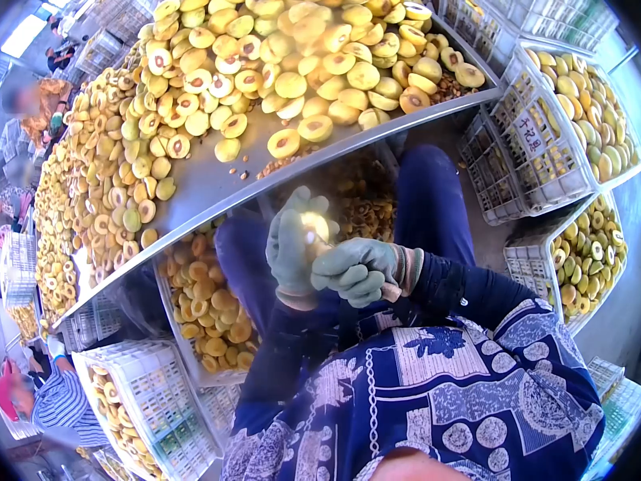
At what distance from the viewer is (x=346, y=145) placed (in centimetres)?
40.2

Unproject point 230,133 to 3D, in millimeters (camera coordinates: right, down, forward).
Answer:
(-194, -234, 475)

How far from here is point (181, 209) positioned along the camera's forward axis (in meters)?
0.520

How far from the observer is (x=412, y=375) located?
0.715ft

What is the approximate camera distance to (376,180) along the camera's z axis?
665 millimetres

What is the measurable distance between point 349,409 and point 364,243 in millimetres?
182

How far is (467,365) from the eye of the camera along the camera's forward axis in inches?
7.80

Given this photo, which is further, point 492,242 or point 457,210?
point 492,242

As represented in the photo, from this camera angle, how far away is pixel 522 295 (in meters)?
0.235

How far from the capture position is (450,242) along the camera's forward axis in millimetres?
366

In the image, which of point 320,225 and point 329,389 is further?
point 320,225

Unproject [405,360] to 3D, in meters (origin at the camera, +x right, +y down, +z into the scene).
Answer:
(0.095, 0.132, 0.238)

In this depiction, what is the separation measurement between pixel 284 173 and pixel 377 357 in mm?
328

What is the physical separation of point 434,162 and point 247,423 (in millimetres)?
484

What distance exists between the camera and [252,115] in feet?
1.681

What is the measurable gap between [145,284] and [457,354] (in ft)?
3.608

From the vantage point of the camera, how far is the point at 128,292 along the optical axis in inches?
32.03

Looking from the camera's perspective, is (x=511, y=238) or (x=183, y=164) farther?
(x=511, y=238)

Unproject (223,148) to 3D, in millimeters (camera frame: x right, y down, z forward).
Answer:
(-212, -204, 485)

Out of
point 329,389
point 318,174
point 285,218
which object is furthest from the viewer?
point 318,174

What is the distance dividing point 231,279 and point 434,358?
0.373m

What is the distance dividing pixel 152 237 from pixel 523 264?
1116 millimetres

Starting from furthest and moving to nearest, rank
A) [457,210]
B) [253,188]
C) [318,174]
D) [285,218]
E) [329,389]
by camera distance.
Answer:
1. [318,174]
2. [253,188]
3. [457,210]
4. [285,218]
5. [329,389]
